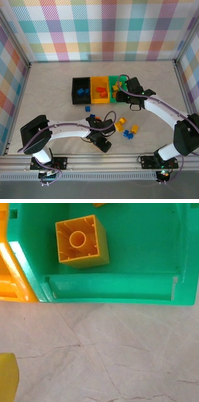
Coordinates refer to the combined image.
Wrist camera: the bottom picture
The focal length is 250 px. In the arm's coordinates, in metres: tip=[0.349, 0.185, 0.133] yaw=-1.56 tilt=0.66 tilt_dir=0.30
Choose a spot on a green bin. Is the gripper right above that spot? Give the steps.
Green bin: at (161, 228)
Going straight down, the gripper lands at: (142, 336)
Error right in the image ≈ 0.020 m
Error up in the image ≈ 0.092 m
Image right, in the arm's axes = (cos(yaw), sin(yaw)) = (cos(-1.56), sin(-1.56)) = (0.011, -1.000)
Image up, in the arm's axes = (-sin(yaw), cos(yaw)) = (1.000, 0.011)
Move = error right × image right + error up × image up = 0.020 × (0.011, -1.000) + 0.092 × (1.000, 0.011) = (0.092, -0.019) m
New position = tip + move = (0.349, 0.185) + (0.092, -0.019) = (0.441, 0.166) m
Distance to move = √(0.092² + (-0.019)²) = 0.094 m
Lined up (within 0.02 m)? 0.094 ≥ 0.02, so no
